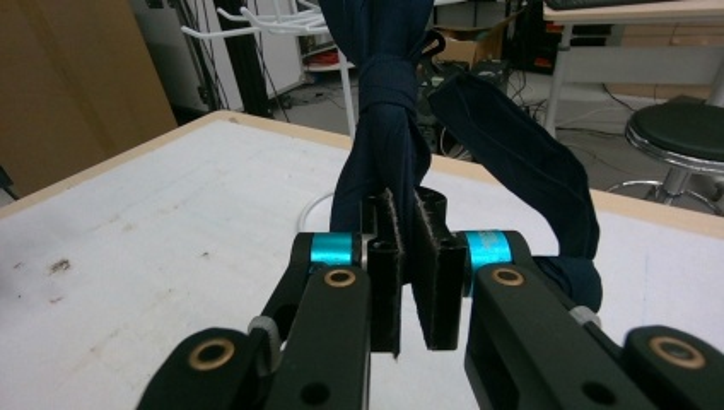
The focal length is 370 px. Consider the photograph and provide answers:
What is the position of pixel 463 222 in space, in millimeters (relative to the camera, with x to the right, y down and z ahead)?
(105, 19, 381)

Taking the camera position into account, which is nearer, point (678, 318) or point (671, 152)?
point (678, 318)

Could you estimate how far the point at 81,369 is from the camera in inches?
11.23

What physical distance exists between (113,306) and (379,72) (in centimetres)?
35.1

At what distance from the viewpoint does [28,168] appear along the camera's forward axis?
1.604 m

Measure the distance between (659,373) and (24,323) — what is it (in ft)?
1.476

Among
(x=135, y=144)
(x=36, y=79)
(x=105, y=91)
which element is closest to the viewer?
(x=36, y=79)

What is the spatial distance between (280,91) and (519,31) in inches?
67.50

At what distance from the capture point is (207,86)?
2.031 meters

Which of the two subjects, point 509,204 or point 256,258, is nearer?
point 256,258

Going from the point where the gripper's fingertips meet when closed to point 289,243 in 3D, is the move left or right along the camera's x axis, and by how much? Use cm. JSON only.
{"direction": "left", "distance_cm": 8.3}

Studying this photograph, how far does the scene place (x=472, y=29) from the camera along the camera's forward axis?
2.656 m

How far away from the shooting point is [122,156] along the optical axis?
2.129 feet

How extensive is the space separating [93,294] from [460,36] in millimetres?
2742

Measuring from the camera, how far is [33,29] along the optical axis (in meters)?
1.485

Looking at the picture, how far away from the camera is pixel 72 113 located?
167.1 cm

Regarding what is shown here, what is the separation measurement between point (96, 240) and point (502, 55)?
2.810m

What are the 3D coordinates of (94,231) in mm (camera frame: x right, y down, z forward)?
(-316, 32, 437)

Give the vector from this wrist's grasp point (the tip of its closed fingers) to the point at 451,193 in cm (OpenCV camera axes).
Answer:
(9.4, -1.9, 31.3)

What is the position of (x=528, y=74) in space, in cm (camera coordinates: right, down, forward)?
(116.0, -90.4, 256.6)

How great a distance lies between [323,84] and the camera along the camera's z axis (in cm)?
301.0

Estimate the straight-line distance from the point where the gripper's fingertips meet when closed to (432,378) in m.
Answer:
0.184

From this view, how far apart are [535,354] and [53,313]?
42.5 centimetres

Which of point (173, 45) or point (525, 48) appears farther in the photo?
point (525, 48)

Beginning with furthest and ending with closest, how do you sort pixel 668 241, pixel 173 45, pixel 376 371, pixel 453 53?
1. pixel 453 53
2. pixel 173 45
3. pixel 668 241
4. pixel 376 371

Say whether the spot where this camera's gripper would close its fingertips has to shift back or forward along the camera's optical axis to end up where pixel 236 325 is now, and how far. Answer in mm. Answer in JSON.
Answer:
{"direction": "forward", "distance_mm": 193}

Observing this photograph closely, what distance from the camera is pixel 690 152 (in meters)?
0.859
